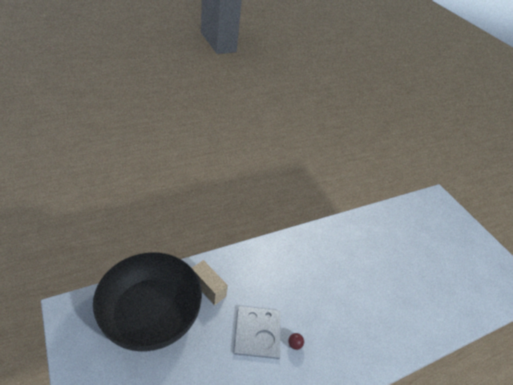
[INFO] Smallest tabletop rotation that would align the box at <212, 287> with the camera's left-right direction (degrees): 46
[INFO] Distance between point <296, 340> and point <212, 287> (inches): 10
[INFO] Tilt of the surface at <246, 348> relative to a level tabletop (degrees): 0
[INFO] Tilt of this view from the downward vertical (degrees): 45
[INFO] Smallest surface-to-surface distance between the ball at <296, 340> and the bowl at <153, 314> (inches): 9
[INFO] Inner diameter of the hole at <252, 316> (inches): 1
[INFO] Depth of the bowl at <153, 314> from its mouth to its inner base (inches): 3
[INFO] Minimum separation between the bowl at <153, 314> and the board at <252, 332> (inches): 4
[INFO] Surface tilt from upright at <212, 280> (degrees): 90
